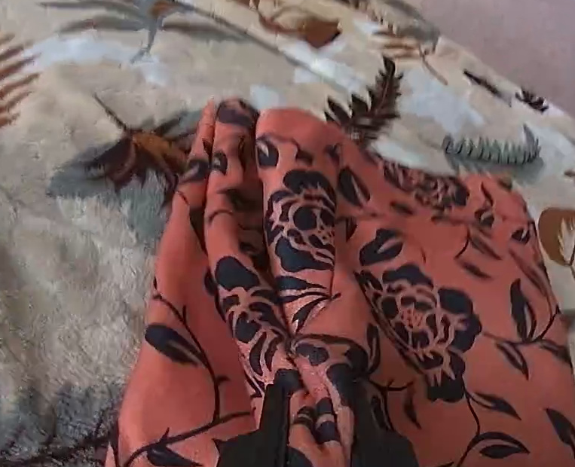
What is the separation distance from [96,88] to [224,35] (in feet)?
0.475

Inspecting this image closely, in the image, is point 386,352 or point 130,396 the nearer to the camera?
point 130,396

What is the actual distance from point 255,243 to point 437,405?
10.3 centimetres

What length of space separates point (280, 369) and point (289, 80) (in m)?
0.280

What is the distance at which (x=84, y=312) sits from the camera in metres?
0.183

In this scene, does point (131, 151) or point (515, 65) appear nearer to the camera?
point (131, 151)

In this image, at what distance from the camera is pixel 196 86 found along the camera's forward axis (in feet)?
1.034

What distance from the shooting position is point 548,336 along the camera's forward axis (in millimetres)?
220

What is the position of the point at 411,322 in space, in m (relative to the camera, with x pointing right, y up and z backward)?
(0.055, -0.039, -0.197)

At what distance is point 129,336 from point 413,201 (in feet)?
0.547

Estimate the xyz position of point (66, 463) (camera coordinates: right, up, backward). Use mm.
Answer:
(-85, -85, -144)

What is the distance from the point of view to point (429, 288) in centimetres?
21.2

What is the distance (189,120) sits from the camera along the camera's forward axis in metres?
0.290

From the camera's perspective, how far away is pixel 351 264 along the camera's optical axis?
204 mm

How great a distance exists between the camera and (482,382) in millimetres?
189

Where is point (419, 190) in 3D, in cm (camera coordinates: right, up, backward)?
(7.8, 2.6, -26.5)

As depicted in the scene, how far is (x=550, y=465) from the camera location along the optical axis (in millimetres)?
169

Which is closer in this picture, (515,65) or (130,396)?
(130,396)

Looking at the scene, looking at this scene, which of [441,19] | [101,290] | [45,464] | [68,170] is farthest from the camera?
[441,19]

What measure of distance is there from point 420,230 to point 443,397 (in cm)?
9.3

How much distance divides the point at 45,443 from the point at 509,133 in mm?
541

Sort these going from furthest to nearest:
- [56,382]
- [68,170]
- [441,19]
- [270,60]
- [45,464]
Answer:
[441,19] → [270,60] → [68,170] → [56,382] → [45,464]

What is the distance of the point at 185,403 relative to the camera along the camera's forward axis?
152mm
